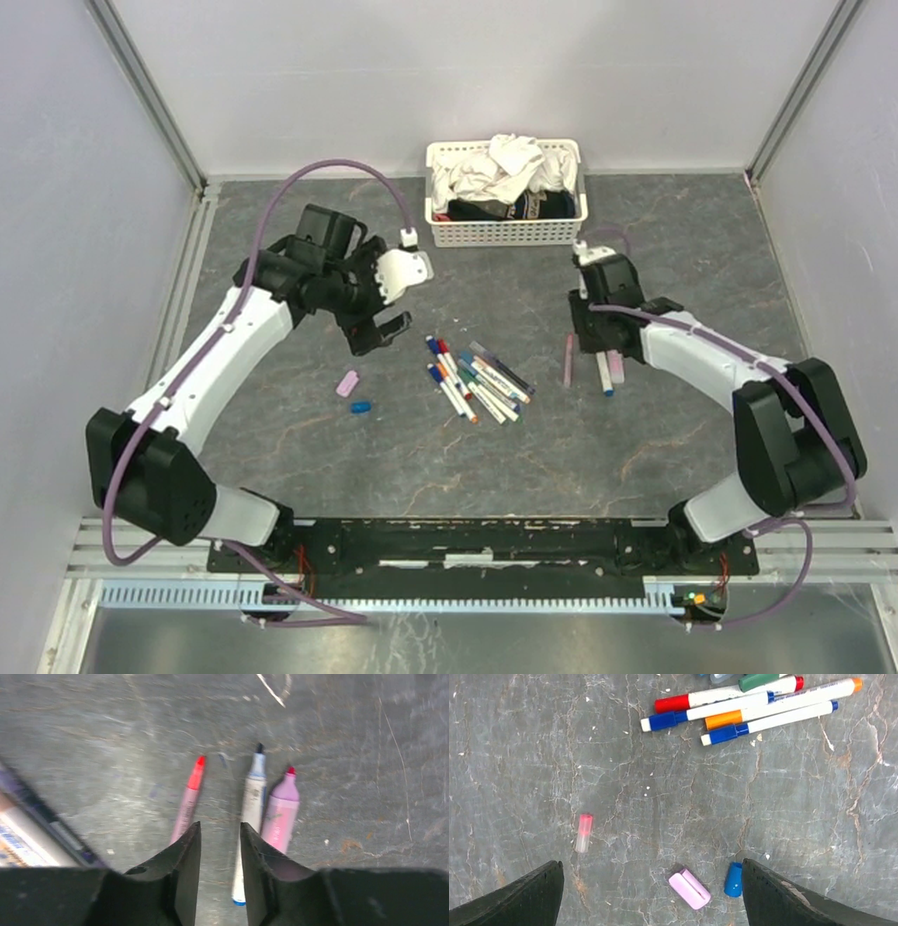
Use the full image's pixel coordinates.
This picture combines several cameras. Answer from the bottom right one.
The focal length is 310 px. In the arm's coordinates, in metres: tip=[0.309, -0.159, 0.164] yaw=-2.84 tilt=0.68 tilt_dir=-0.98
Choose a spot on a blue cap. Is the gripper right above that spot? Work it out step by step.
Blue cap: at (732, 879)
Going straight down, the gripper lands at: (688, 810)
Offset right in the image: about 0.045 m
Offset up in the image: about -0.065 m
Image right, in the arm's axes = (cos(yaw), sin(yaw)) = (cos(-2.84), sin(-2.84)) = (-0.955, -0.297)
Image up, in the arm's axes = (-sin(yaw), cos(yaw)) = (0.297, -0.955)
Move = offset right * image right + offset up * image up = 0.045 * (-0.955, -0.297) + (-0.065) * (0.297, -0.955) = (-0.062, 0.049) m
Goal = tip + move = (0.309, -0.159) + (-0.062, 0.049) = (0.247, -0.110) m
Distance to move = sqrt((-0.062)^2 + 0.049^2) = 0.079 m
Lined up (within 0.02 m)? 0.079 >= 0.02, so no
